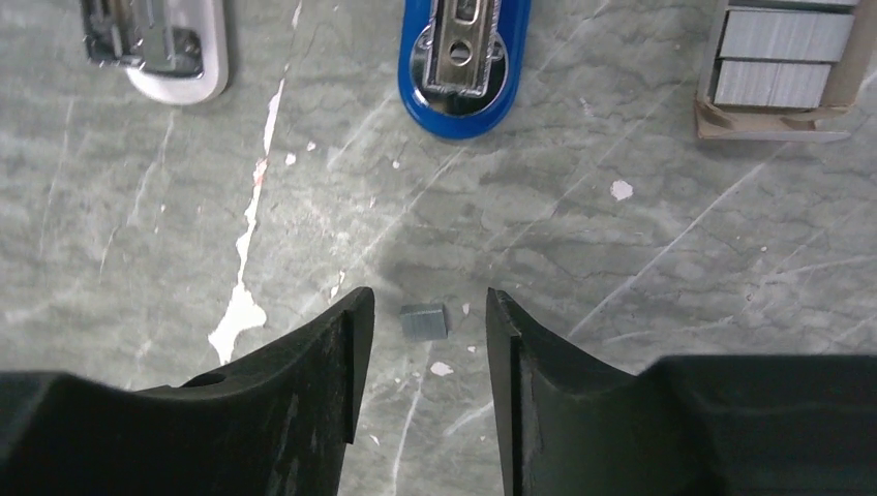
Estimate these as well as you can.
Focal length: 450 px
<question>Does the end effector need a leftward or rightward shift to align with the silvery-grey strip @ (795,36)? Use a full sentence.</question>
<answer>Horizontally, the silvery-grey strip @ (795,36) is offset from the gripper to the right.</answer>
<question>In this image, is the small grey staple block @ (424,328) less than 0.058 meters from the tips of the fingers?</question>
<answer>yes</answer>
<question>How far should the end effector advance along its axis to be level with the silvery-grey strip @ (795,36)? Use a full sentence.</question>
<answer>Ignoring sideways offset, the silvery-grey strip @ (795,36) is ahead of the fingertips along the approach axis by 4.8 centimeters.</answer>
